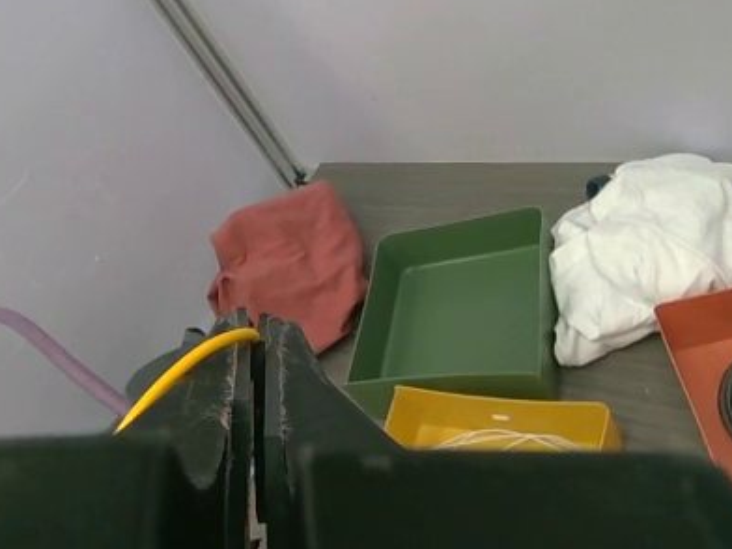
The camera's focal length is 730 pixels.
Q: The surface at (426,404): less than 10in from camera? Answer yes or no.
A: no
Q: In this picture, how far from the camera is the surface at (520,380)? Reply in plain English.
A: Somewhere near 24.6in.
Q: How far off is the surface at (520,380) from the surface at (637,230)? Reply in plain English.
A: Somewhere around 6.7in.
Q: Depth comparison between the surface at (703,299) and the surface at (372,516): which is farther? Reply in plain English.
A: I'd go with the surface at (703,299).
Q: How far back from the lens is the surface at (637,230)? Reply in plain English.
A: 26.1in or so.
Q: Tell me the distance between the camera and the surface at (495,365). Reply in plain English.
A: That's 28.2in.
